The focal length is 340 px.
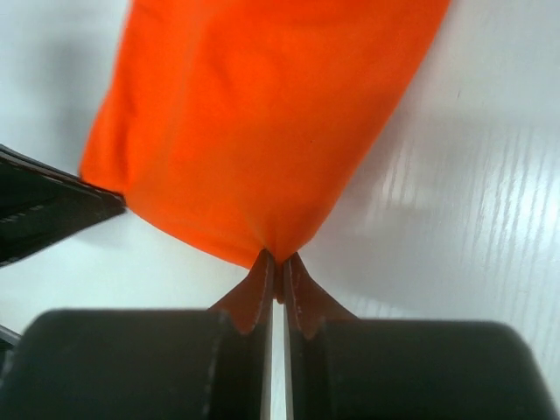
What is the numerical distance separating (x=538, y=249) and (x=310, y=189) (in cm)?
10.8

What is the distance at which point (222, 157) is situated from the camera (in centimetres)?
19.4

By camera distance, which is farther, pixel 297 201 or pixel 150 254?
pixel 150 254

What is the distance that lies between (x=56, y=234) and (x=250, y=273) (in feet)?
0.52

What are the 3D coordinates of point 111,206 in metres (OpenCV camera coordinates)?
(-0.113, -0.006, 0.227)

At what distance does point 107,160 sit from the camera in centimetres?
22.1

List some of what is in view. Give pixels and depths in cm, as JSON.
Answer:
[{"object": "orange cloth", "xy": [254, 114], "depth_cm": 18.4}]

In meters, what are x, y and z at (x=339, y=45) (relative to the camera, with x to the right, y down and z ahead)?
(0.028, -0.082, 0.165)

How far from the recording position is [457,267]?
0.17 m

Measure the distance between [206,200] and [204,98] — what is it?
5.9 centimetres

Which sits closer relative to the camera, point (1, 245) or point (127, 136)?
point (1, 245)

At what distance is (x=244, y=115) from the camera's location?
7.36 inches

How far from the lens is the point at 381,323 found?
0.03 m

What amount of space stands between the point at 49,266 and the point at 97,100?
0.15 m

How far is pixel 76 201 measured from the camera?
213 millimetres

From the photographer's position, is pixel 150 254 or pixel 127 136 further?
pixel 150 254

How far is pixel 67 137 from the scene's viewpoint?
0.909ft

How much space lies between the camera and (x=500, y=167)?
154mm
